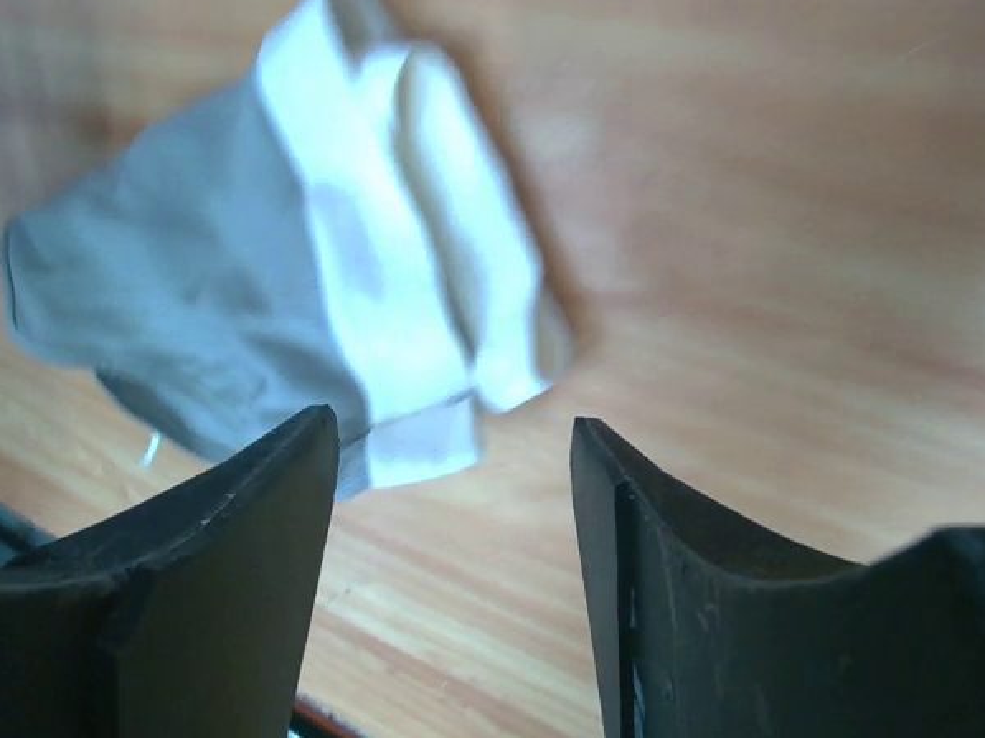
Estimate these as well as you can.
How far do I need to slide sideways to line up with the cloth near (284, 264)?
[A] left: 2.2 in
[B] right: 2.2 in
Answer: A
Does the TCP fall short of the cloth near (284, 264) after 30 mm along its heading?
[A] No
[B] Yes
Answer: B
